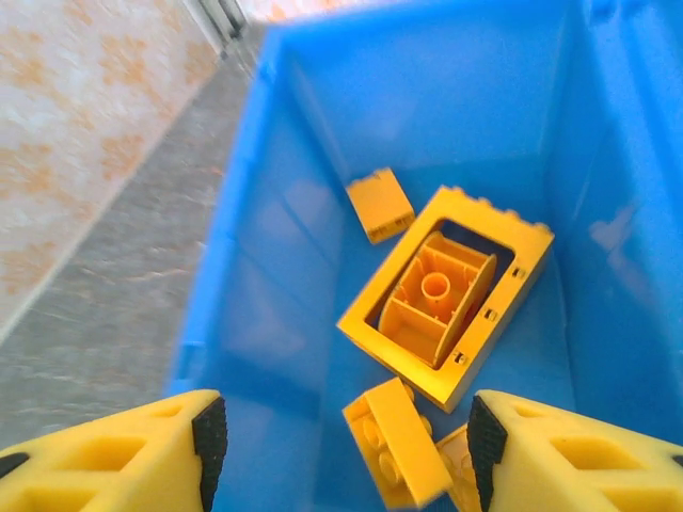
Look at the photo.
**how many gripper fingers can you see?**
Two gripper fingers are visible, one at each lower corner.

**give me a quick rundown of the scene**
The gripper is over a blue plastic bin holding a few yellow-orange toy building pieces, including a rectangular frame with a curved piece inside its opening. The bin sits on a grey surface, with an orange-and-white patterned surface behind it at the upper left.

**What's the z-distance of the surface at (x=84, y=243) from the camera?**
~35.1 centimeters

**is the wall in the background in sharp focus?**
No, the patterned surface at the upper left is blurry.

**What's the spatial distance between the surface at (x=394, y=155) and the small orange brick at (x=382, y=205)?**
~3.8 centimeters

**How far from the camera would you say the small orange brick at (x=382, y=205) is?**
~25.6 centimeters

